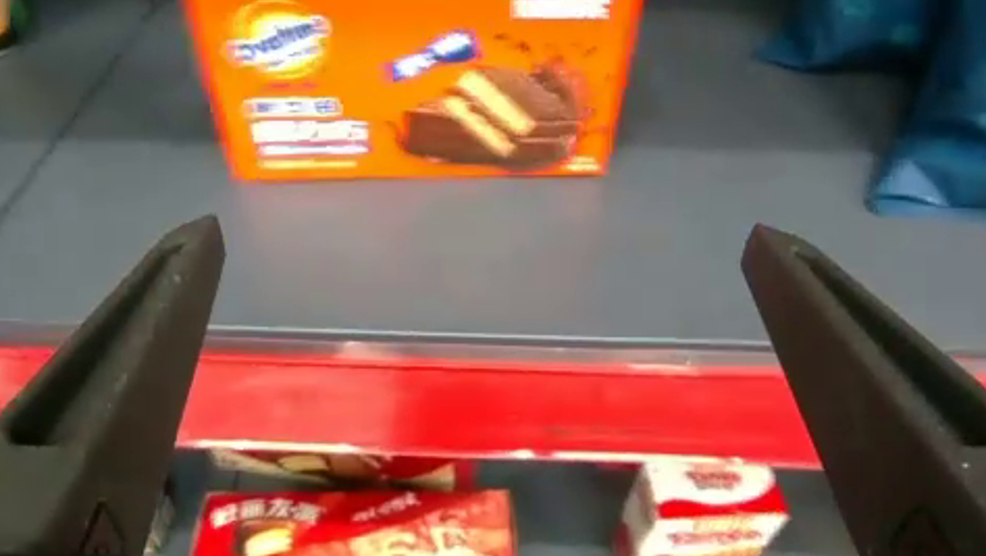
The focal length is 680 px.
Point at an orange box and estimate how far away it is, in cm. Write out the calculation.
Position in the image: (412, 44)
Edge pixels: (199, 57), (632, 50)
Size in pixels = sqrt((632 - 199)**2 + (57 - 50)**2) = 433 px
True size ~ 17.7 cm
Depth = focal length * true size / size in pixels = 680 * 17.7 / 433 = 27.8 cm
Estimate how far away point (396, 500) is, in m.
0.54
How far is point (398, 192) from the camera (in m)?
0.32
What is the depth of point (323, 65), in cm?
27.9
